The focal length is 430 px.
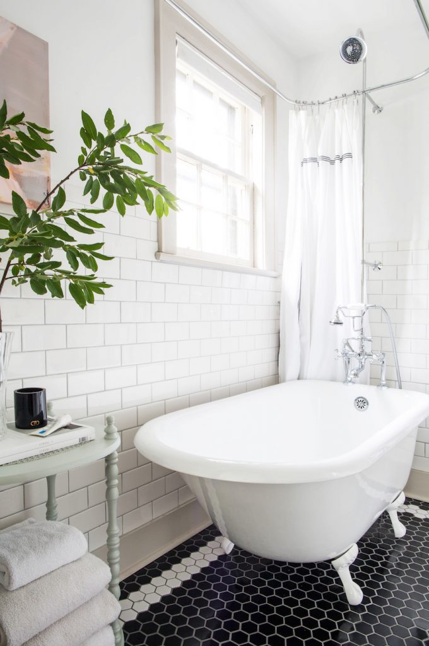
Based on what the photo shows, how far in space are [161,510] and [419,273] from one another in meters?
2.12

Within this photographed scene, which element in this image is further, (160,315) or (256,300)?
(256,300)

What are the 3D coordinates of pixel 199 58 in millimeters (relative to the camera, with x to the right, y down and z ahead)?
(-80, -1431, 2334)

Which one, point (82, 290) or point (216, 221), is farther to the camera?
point (216, 221)

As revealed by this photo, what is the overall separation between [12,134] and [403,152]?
243 centimetres

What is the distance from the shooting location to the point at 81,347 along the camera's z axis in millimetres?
1679

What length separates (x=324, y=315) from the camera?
285 centimetres

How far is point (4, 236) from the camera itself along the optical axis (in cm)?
141

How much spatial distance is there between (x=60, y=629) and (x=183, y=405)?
3.95ft

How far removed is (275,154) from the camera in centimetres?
296

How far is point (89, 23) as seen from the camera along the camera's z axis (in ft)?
5.59

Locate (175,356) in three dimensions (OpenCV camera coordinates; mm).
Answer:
(-193, 165, 2143)

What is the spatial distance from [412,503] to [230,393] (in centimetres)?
132

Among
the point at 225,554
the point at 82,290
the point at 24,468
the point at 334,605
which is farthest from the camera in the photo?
the point at 225,554

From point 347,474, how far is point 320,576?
0.82 metres

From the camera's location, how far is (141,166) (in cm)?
193

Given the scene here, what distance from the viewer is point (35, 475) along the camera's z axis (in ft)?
3.52

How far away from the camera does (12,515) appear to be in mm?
1448

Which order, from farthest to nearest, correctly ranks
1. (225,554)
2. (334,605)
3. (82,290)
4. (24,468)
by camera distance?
(225,554), (334,605), (82,290), (24,468)

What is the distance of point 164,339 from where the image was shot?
6.79ft

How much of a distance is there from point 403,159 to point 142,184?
2.31 m

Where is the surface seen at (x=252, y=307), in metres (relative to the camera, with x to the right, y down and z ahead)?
(0.24, -0.10, 2.75)

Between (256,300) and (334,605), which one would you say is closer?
(334,605)
